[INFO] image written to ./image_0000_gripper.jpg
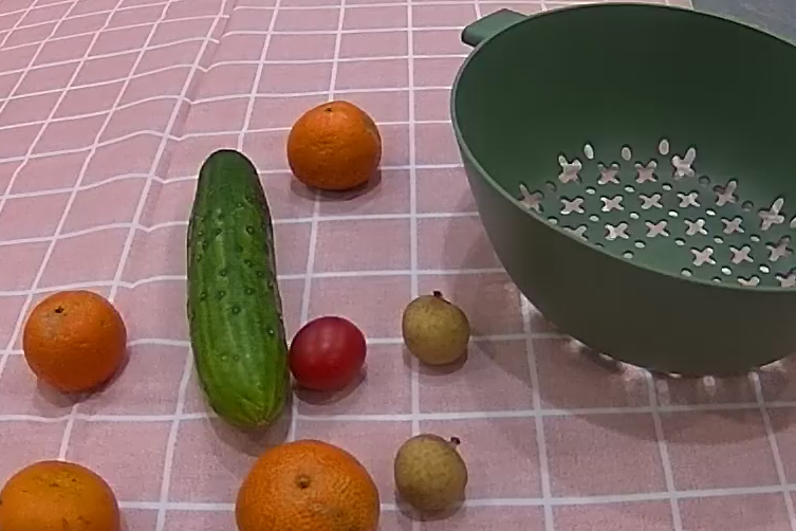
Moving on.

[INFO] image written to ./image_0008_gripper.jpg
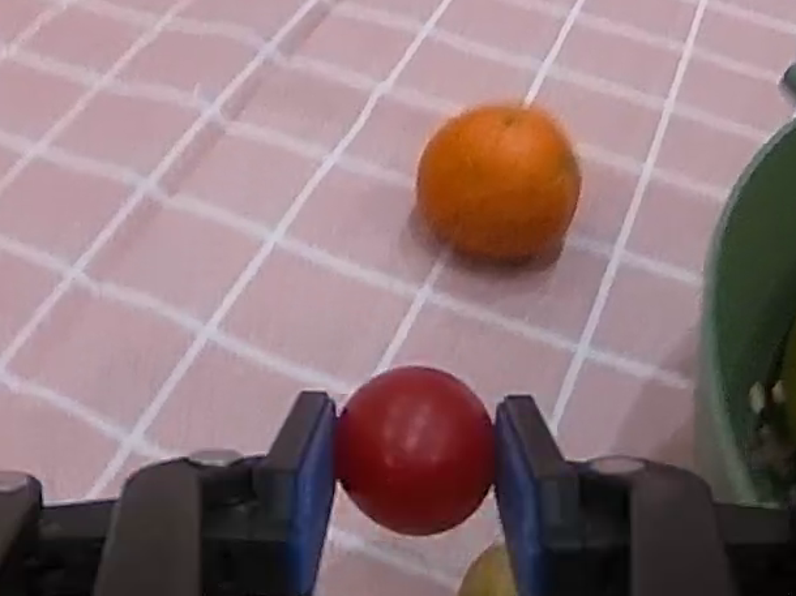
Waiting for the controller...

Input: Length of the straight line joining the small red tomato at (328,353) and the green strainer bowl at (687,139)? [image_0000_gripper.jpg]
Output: ~22.7 cm
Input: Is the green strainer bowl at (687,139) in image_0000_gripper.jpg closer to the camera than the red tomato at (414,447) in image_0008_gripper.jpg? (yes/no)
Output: No
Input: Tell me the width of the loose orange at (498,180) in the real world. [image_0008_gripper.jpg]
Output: ~4.7 cm
